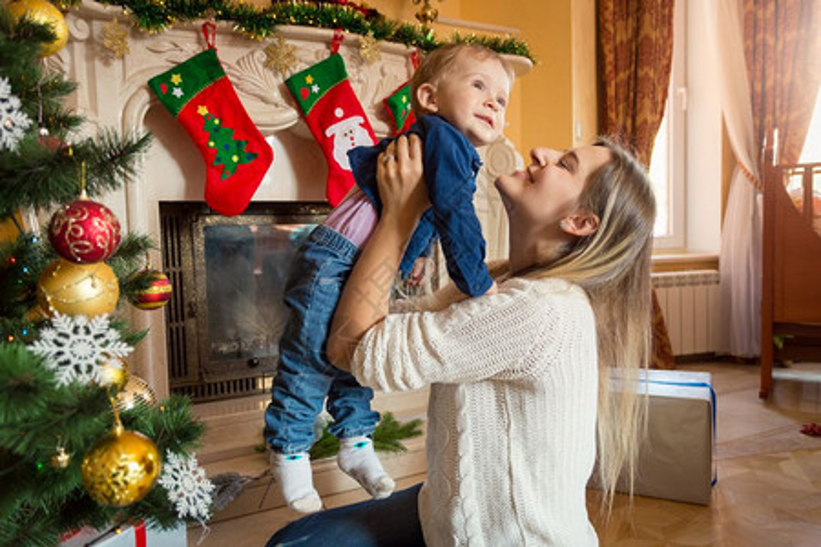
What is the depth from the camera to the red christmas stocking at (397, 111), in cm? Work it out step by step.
Edge pixels: (399, 86), (404, 132)
Physical size parallel to the image plane: about 20.0 cm
Size in the image = sqrt((404 - 399)^2 + (132 - 86)^2) = 46 px
Focal length: about 610 px
Depth = focal length * physical size / size in the image = 610 * 20.0 / 46 = 265.2 cm
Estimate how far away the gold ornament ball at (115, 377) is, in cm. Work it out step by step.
Edge pixels: (117, 358), (117, 391)
Physical size parallel to the image plane: about 4.2 cm
Size in the image = 391 - 358 = 33 px
Depth = focal length * physical size / size in the image = 610 * 4.2 / 33 = 77.6 cm
